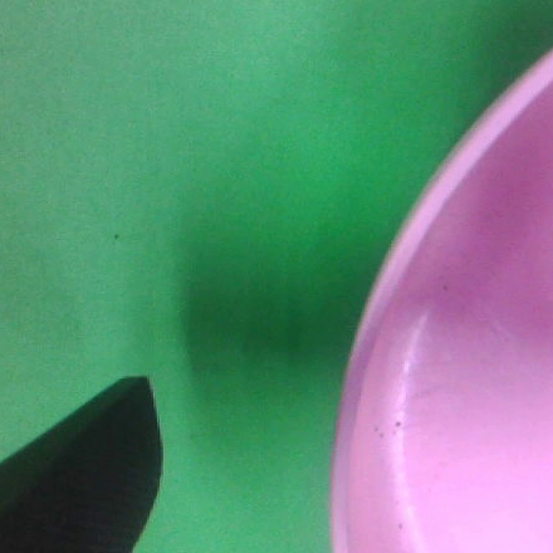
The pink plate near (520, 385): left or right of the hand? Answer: right
